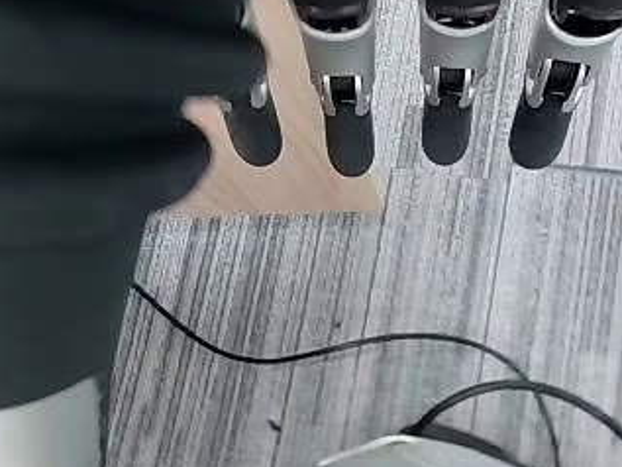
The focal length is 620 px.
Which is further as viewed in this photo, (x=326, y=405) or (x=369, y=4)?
(x=326, y=405)

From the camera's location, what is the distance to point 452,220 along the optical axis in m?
0.596

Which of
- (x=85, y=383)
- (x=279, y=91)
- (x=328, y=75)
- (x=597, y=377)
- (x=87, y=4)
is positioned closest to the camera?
(x=87, y=4)

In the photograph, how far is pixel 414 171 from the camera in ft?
2.019

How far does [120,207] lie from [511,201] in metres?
0.574

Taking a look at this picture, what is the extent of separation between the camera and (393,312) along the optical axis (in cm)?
57.8

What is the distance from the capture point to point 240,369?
1.912 feet

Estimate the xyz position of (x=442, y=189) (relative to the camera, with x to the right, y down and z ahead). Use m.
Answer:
(0.128, -0.042, 0.606)

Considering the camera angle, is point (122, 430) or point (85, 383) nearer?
point (85, 383)

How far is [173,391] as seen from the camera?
0.587 metres

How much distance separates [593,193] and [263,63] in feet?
1.893

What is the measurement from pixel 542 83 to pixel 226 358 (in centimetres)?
48.5

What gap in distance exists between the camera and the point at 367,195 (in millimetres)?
557

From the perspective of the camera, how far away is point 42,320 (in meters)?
0.061

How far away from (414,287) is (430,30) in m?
0.459

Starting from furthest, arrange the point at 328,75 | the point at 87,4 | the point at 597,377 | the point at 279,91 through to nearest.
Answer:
the point at 597,377 > the point at 279,91 > the point at 328,75 > the point at 87,4

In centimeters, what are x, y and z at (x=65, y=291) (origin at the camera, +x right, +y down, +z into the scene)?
(-2.4, 0.6, 6.2)

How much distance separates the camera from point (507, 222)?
58.8cm

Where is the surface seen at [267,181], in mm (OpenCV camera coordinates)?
(-37, -43, 528)

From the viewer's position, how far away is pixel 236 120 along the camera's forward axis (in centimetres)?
16.8

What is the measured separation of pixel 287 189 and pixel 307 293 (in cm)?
11.0

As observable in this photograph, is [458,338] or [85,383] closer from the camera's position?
[85,383]

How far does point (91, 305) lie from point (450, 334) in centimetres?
52.8
